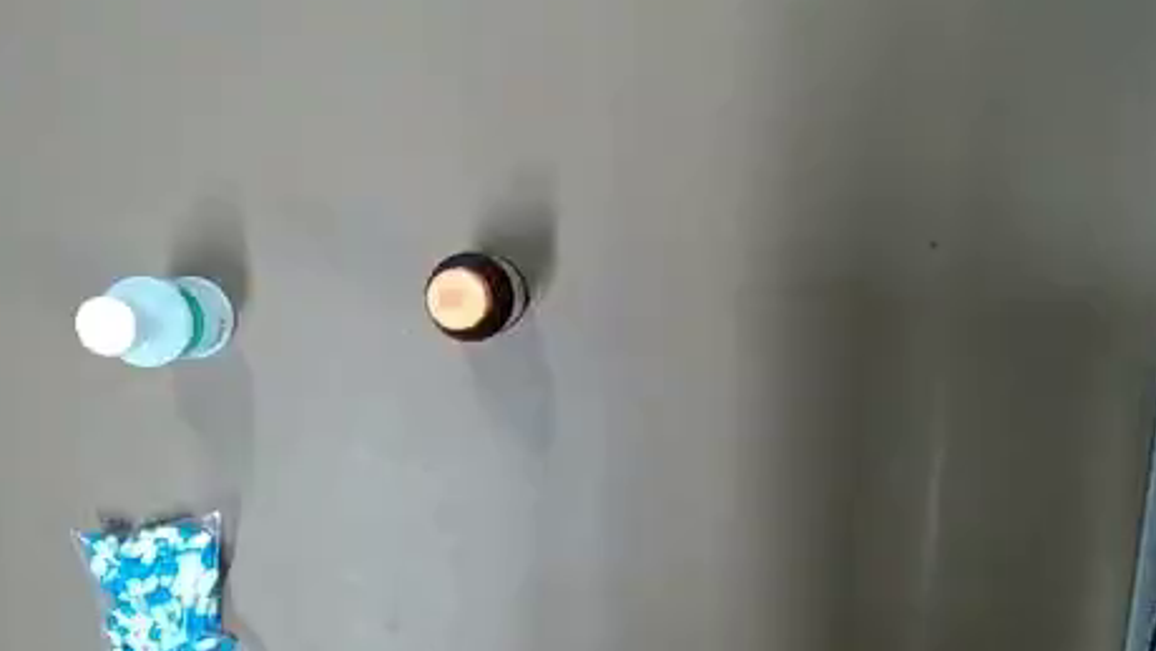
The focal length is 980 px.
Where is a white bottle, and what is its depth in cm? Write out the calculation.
Location: (147, 322)
Opposite edges: (154, 277), (154, 365)
Size in pixels = 365 − 277 = 88 px
Real size ≈ 4.5 cm
Distance = focal length × real size / size in pixels = 980 × 4.5 / 88 = 50.1 cm
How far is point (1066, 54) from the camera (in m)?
0.53
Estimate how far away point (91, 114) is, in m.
0.54
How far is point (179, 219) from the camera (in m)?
0.55
